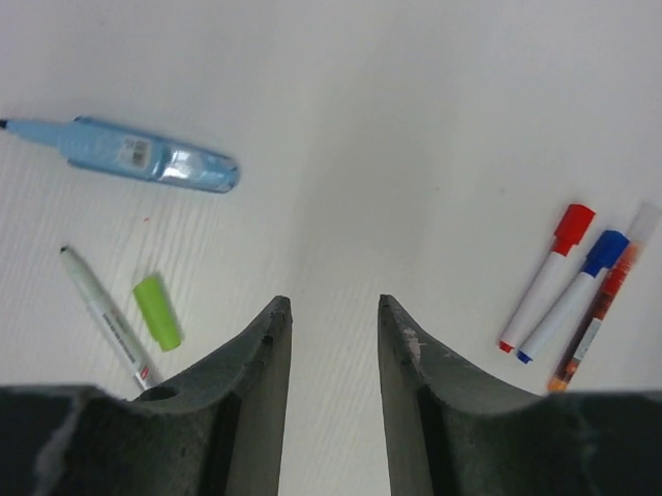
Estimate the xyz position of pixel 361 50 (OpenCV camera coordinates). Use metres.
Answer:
(0.018, -0.113, 0.254)

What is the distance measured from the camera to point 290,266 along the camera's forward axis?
10.21 inches

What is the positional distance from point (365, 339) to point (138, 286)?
0.133m

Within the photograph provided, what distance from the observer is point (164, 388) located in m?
0.079

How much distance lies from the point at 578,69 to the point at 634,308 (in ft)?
0.540

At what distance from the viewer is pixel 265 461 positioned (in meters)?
0.096

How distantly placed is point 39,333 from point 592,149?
0.346 m

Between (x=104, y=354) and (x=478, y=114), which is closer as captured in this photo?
(x=104, y=354)

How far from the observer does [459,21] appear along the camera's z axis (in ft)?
0.857

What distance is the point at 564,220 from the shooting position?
282 millimetres

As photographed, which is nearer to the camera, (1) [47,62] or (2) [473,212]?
(1) [47,62]

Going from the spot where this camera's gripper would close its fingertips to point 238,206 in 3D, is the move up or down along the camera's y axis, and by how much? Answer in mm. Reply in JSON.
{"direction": "up", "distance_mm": 42}

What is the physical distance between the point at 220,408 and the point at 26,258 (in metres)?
0.224

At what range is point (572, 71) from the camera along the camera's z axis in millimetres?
276

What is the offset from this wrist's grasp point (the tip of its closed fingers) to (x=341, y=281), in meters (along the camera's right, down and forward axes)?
(0.005, 0.001, 0.116)

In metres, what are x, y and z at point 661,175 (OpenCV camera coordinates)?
(0.223, -0.049, 0.294)

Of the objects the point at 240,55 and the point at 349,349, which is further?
the point at 349,349

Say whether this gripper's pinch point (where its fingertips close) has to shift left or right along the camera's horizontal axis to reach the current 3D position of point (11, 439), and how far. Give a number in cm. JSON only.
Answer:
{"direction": "left", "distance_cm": 2.5}

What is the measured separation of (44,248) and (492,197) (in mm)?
256

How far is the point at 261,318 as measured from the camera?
0.124 metres

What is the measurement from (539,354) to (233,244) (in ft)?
0.690

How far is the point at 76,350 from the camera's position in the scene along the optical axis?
245 millimetres

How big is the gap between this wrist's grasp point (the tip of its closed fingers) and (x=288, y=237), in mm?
114

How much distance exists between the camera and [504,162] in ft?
0.900

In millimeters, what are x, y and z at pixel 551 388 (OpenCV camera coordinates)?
(148, 94, 294)
